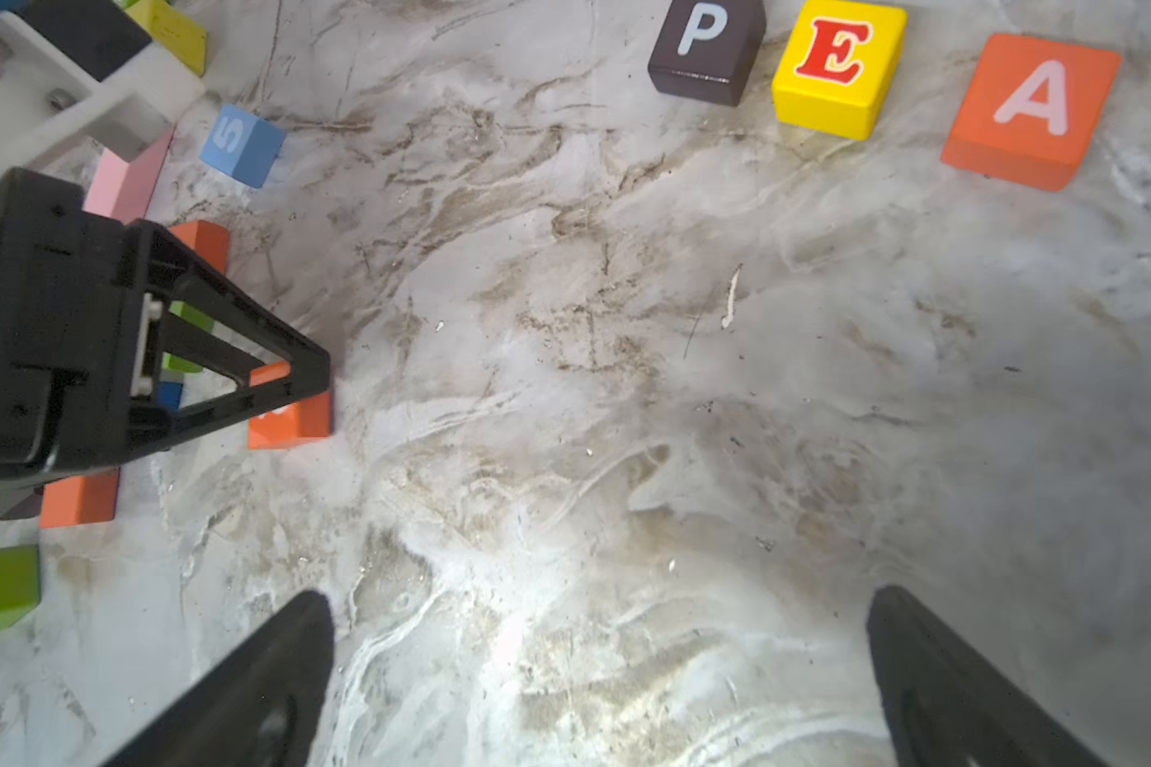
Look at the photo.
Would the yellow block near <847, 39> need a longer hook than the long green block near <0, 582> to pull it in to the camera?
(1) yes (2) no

2

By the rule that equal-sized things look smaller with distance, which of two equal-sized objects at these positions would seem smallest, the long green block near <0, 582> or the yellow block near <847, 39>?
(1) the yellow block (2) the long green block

2

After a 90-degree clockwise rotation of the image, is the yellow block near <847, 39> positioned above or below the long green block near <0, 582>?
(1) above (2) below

2

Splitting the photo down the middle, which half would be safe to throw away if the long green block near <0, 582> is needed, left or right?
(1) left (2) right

2

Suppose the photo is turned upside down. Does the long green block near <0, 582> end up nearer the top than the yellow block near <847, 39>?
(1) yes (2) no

1

